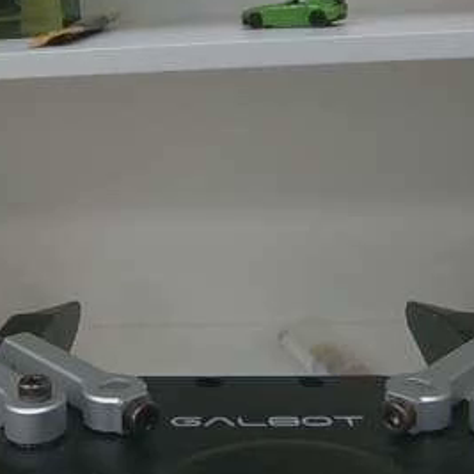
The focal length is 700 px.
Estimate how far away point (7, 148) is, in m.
0.758
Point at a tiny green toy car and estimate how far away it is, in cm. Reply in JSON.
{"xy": [306, 11], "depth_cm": 52.3}
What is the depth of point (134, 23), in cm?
67.4
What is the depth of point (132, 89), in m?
0.728
